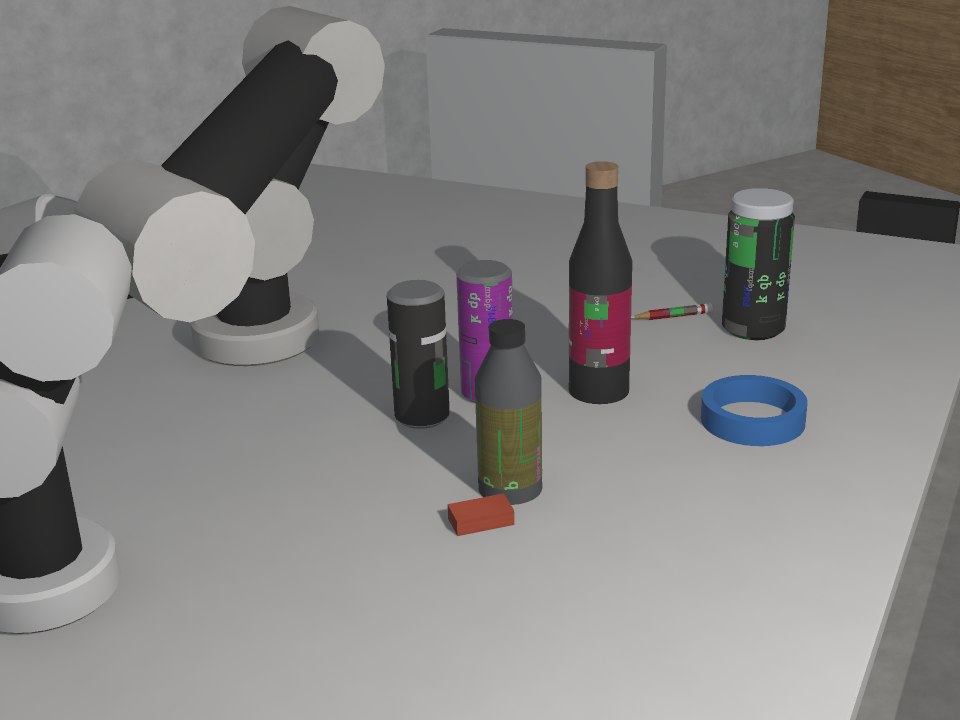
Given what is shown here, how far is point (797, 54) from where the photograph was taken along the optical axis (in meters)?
4.81

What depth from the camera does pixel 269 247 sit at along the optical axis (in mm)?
1305

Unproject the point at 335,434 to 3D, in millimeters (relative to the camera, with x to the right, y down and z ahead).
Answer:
(-136, 70, 1205)

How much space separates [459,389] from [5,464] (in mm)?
501

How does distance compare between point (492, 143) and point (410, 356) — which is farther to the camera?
point (492, 143)

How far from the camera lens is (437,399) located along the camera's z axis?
47.19 inches

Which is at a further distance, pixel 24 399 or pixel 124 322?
pixel 124 322

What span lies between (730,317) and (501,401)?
41.4cm

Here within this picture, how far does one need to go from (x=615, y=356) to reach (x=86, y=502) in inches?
19.77

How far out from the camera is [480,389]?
41.38 inches

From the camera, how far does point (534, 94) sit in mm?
2971

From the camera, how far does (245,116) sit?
1130mm

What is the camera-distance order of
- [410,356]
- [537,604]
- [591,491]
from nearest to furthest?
[537,604], [591,491], [410,356]

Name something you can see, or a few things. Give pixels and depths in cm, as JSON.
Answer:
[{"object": "bottle", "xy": [600, 295], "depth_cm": 119.4}]

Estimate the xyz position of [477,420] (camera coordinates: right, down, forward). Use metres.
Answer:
(-0.002, 0.051, 1.072)

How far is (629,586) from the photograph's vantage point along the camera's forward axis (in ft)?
3.21

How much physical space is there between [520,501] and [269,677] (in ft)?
0.93

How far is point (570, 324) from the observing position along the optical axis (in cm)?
123.1
